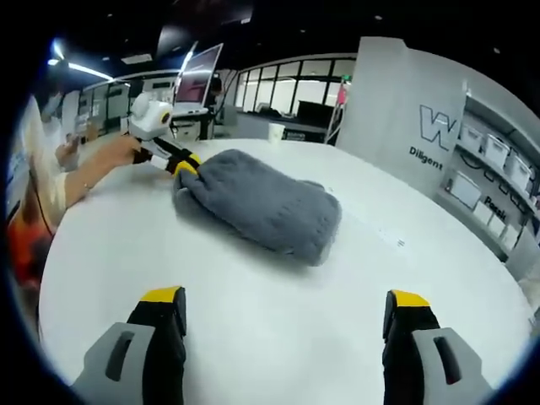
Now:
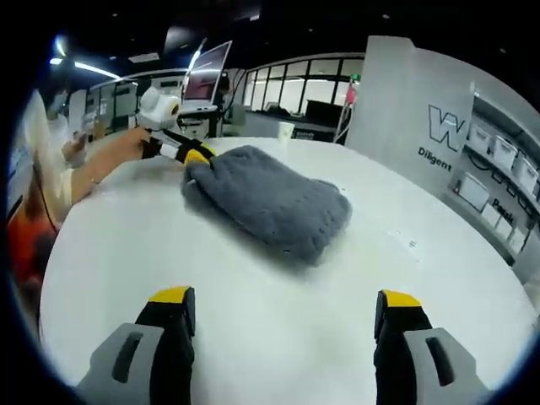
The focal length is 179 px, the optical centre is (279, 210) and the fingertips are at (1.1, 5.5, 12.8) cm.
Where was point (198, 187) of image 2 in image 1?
[190, 194]
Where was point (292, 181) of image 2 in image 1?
[279, 184]
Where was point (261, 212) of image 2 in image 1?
[252, 215]
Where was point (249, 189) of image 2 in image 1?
[238, 193]
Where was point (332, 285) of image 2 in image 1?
[328, 287]
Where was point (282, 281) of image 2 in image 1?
[276, 283]
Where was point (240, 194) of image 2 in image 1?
[230, 198]
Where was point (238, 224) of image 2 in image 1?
[234, 229]
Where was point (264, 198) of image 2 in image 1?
[253, 202]
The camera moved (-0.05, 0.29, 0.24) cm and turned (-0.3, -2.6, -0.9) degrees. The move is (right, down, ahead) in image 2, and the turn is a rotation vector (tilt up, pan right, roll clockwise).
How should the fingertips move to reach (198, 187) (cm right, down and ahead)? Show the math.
Match in image 1: (190, 194)
Lens distortion: small
Corrected for the turn = (190, 194) rotated by (0.3, 2.6, 0.9) degrees = (200, 192)
Parallax in y = 192 - 187 = 5 px, too small to triangulate
Depth by eye ~ 24.7 cm
Right of the camera ~ -12.2 cm
Down from the camera ~ -3.4 cm
Offset = (right, down, depth) - fingertips = (-12.2, -3.4, 24.7) - (1.1, 5.5, 12.8) = (-13.3, -8.9, 11.9) cm
Would closing now pinch that exact spot? no
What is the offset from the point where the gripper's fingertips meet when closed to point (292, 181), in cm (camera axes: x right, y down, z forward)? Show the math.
Match in image 1: (279, 184)
Lens distortion: small
Corrected for the turn = (279, 184) rotated by (0.3, 2.6, 0.9) degrees = (288, 183)
Parallax in x = 288 - 292 = -4 px, too small to triangulate
Depth by eye ~ 26.5 cm
Right of the camera = (x - centre x) * depth / focal length = (292 - 279) * 26.5 / 179 = 1.9 cm
Down from the camera = (y - centre y) * depth / focal length = (181 - 210) * 26.5 / 179 = -4.3 cm
Offset = (right, down, depth) - fingertips = (1.9, -4.3, 26.5) - (1.1, 5.5, 12.8) = (0.8, -9.8, 13.7) cm
Would closing now pinch that exact spot? no
